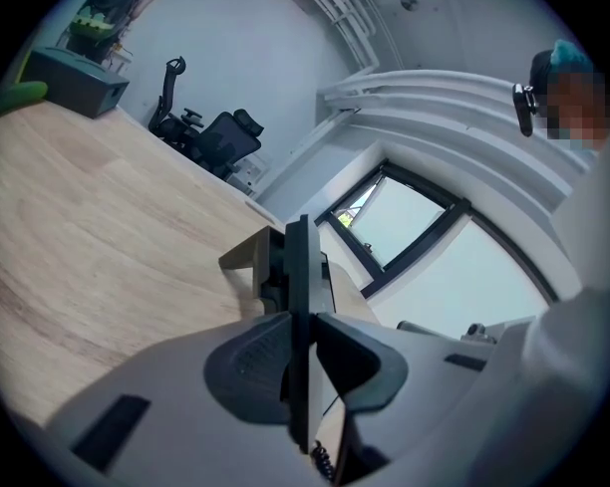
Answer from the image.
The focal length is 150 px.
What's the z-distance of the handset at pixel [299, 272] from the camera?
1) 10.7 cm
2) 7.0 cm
1
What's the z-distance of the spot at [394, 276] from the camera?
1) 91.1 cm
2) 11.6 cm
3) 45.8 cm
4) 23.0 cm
1
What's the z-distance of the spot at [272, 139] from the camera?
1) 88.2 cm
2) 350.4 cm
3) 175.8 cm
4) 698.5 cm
3
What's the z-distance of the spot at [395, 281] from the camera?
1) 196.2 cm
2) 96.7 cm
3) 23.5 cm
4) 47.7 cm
2
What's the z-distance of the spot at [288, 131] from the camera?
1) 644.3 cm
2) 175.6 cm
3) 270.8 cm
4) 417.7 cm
2
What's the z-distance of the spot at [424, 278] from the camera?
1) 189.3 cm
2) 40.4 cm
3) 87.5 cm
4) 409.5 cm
3
